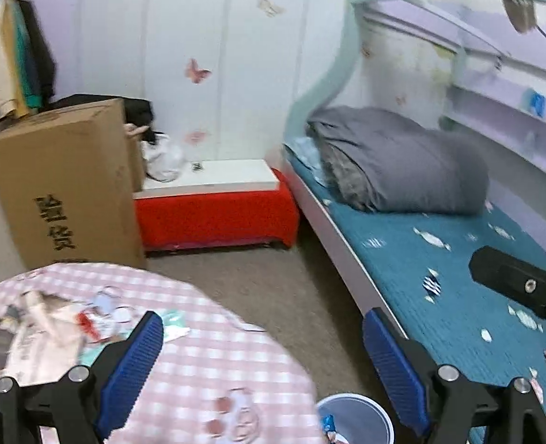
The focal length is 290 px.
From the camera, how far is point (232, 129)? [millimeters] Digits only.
1513
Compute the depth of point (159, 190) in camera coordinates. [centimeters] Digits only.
125.0
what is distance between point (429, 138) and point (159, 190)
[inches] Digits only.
50.8
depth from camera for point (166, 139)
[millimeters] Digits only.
1316
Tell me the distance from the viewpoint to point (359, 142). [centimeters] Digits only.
119.0
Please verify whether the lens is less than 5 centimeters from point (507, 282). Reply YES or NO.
NO
